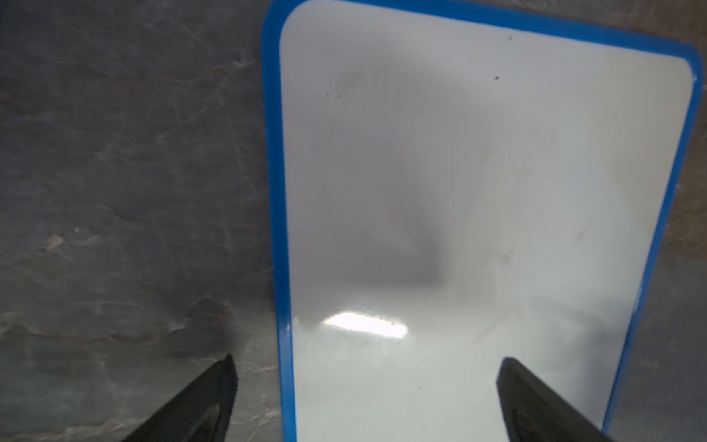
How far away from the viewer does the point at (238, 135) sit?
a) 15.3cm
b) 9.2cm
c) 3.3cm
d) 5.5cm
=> b
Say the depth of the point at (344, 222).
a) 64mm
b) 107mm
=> b
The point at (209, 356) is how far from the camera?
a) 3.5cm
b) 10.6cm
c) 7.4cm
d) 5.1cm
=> b
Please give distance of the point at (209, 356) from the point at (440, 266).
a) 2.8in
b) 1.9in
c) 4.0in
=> c
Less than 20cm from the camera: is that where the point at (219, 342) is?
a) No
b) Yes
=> b
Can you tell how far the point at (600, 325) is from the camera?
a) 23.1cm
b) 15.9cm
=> b
